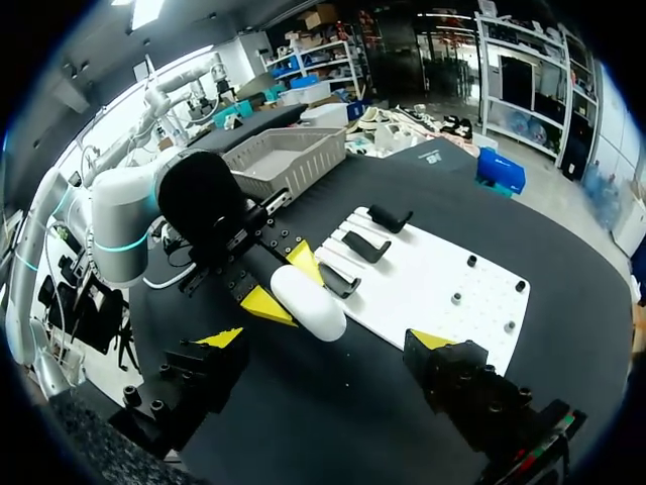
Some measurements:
Estimate the distance that separates the case at 308,302 and the point at 294,376. Report lengths in millimetres. Format: JSON
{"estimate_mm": 158}
The point at 404,251 vs the case at 308,302, which is nearer the lens? Format: JSON
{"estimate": "case at 308,302"}
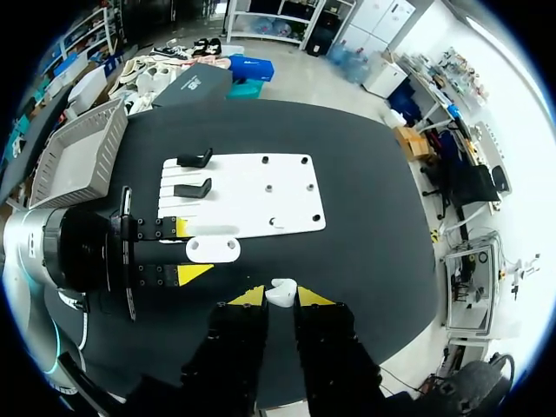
Estimate the distance that separates the point at 311,196 and the point at 296,373. Report lengths in millimetres. Format: JSON
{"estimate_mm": 345}
The small white earbud at 281,292 vs the white board at 261,195, which is nearer the lens? Format: JSON
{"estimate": "small white earbud"}
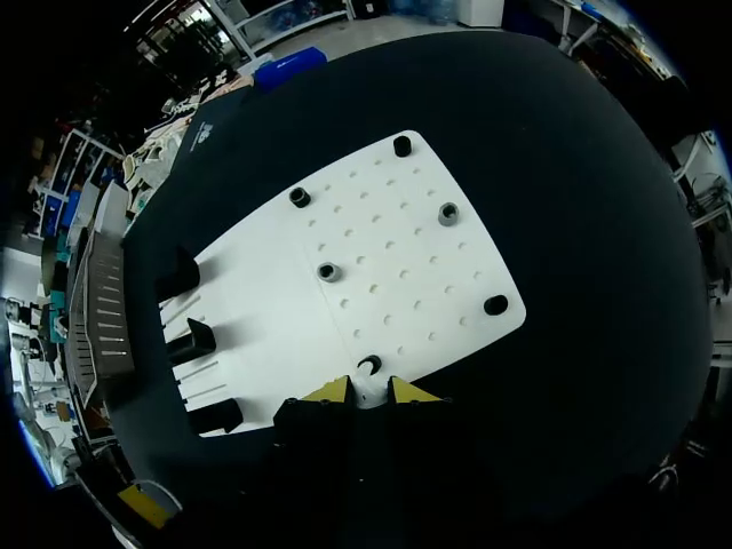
Estimate the distance that separates the white board at 378,256 and the point at 420,383. Report lengths in millimetres. Format: JSON
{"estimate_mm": 83}
The point at 399,170 vs the point at 351,399, which is nearer the lens? Format: JSON
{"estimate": "point at 351,399"}
